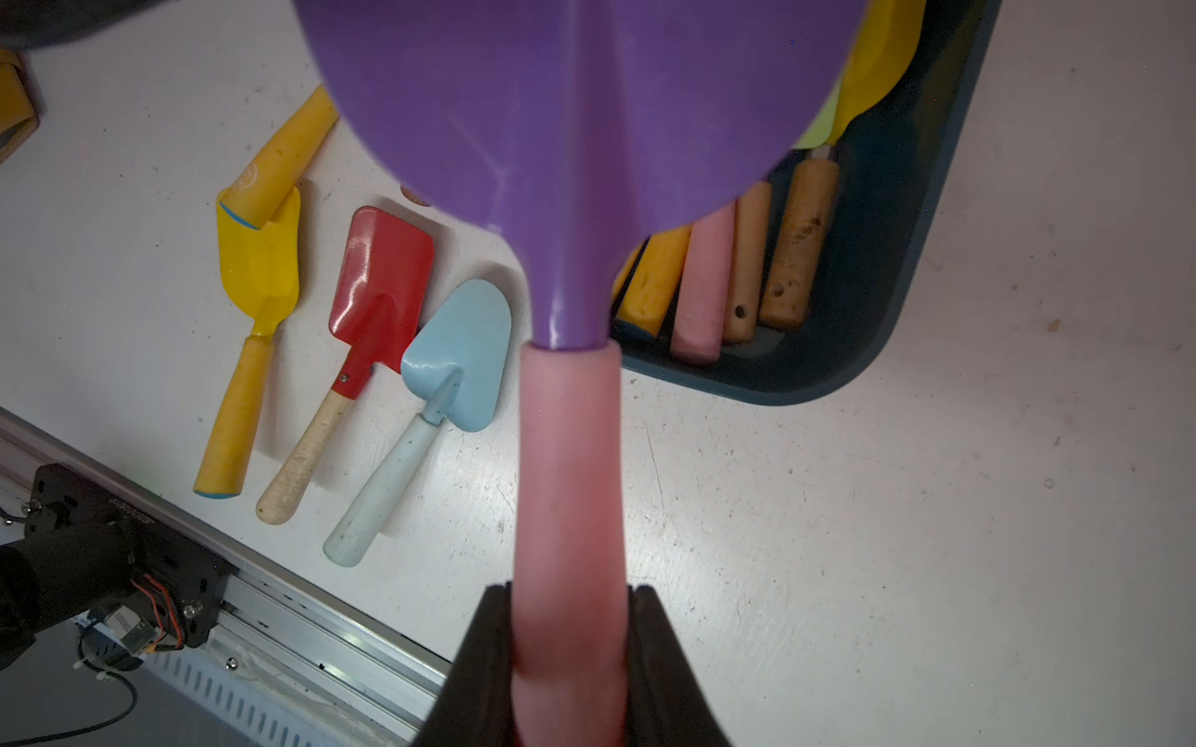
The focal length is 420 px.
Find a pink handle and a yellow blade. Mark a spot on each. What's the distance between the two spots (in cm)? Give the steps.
Pink handle: at (558, 701), depth ≈ 6.3 cm
Yellow blade: at (259, 255), depth ≈ 29.4 cm
Difference in the image plane ≈ 25.3 cm
Depth difference = 29.4 - 6.3 = 23.1 cm
Straight-line distance = sqrt(difference in the image plane^2 + depth difference^2) = sqrt(25.3^2 + 23.1^2) = 34.3 cm
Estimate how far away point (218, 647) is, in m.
0.331
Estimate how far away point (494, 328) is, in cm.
26.9
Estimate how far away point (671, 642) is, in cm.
6.4
